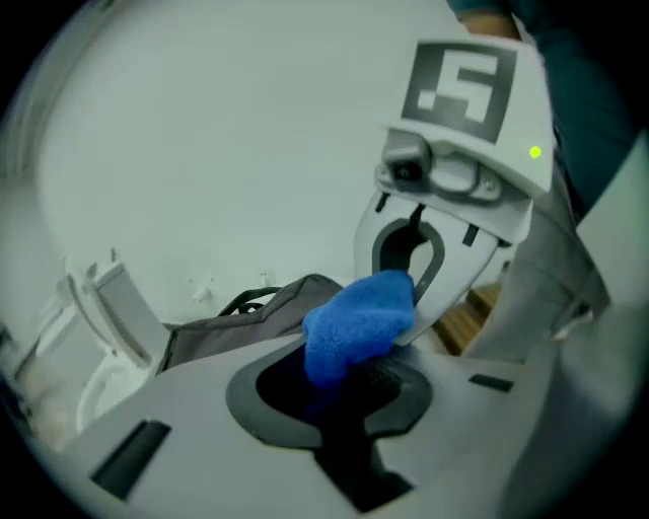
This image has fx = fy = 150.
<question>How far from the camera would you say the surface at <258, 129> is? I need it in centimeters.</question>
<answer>That's 42.3 cm.</answer>
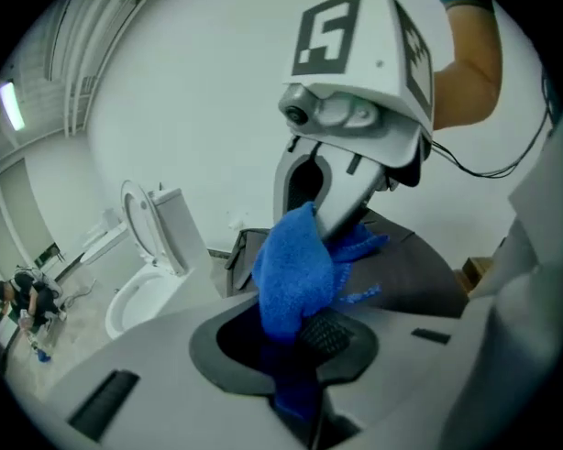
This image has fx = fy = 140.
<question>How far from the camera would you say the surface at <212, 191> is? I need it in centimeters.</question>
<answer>That's 82.3 cm.</answer>
